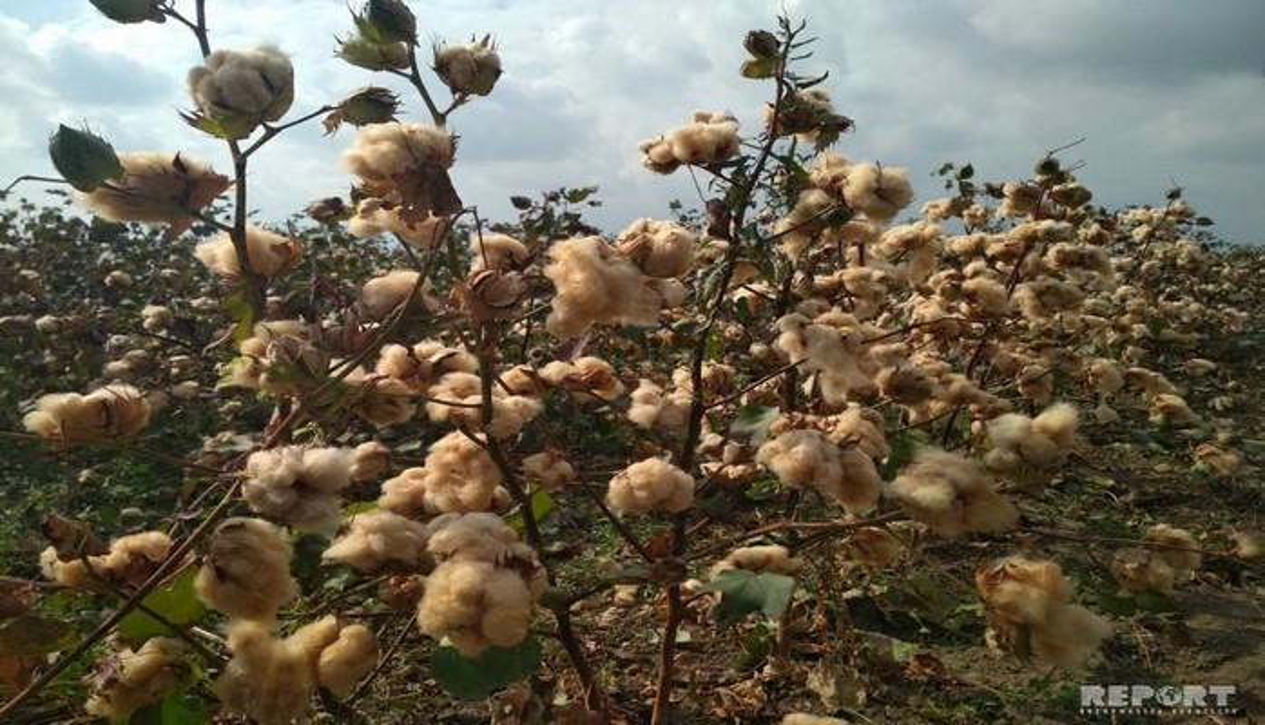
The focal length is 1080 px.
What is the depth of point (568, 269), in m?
0.58
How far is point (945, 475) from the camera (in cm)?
60.0
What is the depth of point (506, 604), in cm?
50.8
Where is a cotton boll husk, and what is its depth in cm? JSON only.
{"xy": [158, 191], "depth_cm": 60.1}
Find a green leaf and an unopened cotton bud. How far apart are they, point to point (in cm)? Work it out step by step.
Green leaf: at (484, 669), depth ≈ 60.6 cm
Unopened cotton bud: at (84, 158), depth ≈ 56.1 cm
Difference across the image ≈ 34.5 cm
Depth difference = 60.6 − 56.1 = 4.5 cm
Distance = √(difference across the image² + depth difference²) = √(34.5² + 4.5²) = 34.8 cm
